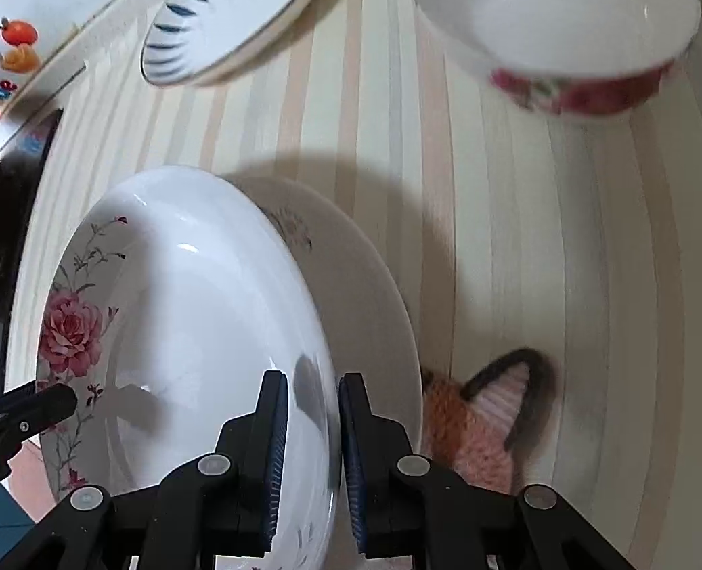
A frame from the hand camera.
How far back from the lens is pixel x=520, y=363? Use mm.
145 millimeters

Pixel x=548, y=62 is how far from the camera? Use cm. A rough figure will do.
16 centimeters

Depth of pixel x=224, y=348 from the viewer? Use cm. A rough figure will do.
17 centimeters

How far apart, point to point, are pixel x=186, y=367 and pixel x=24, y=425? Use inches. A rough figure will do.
4 inches

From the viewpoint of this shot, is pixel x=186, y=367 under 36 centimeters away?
Yep

